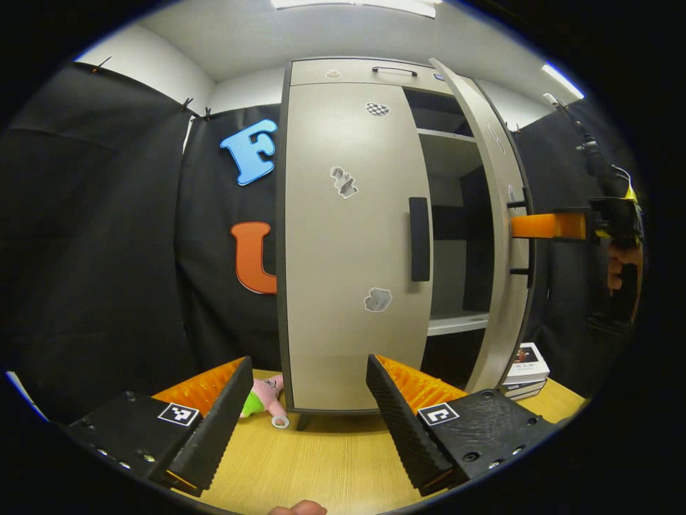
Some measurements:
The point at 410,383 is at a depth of 10.3 centimetres.
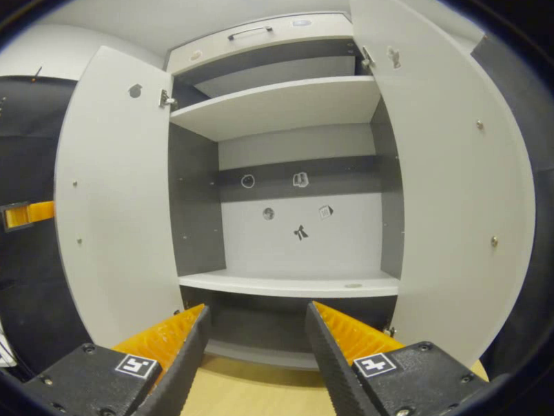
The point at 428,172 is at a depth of 22.5 centimetres.
